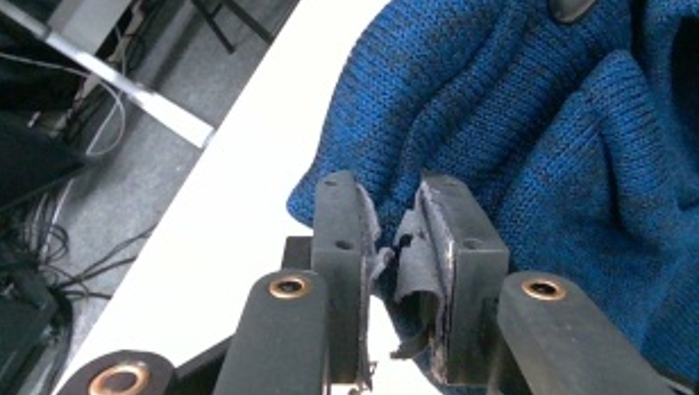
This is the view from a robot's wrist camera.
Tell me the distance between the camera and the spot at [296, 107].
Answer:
378 millimeters
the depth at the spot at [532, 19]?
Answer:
129 millimeters
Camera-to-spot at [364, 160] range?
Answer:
118 millimeters
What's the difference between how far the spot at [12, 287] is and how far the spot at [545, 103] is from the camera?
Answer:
1382 millimeters
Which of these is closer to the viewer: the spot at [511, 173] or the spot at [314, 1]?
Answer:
the spot at [511, 173]
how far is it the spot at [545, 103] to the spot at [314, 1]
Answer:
329 millimeters
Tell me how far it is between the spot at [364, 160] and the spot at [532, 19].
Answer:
60 millimeters
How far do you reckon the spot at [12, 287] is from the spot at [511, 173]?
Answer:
1794 millimeters
